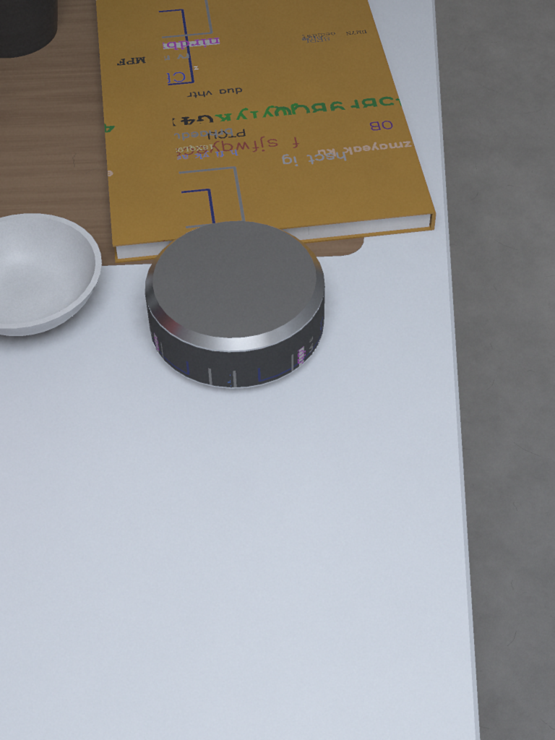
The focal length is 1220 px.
1. Now determine: the surface at 304,117 or the surface at 263,369, which is farther from the camera? Use a full sentence.
Seen from the camera, of the surface at 304,117 and the surface at 263,369 the further one is the surface at 304,117.
2. does the surface at 165,11 sit closer to the lens than the can at 235,304 does
No
3. Which is the far one, the surface at 58,241 or the surface at 210,19? Use a full sentence.
As for the surface at 58,241 and the surface at 210,19, the farther away is the surface at 210,19.
4. Along the viewing direction, how far away is the surface at 112,225? Use a full sentence.
From where the picture was taken, the surface at 112,225 is about 631 millimeters away.
5. More than 1000 millimeters between the camera and the surface at 368,66?
No
6. I want to know how far the surface at 368,66 is from the surface at 165,11. Use a full sentence.
The actual distance between the surface at 368,66 and the surface at 165,11 is close to 136 millimeters.
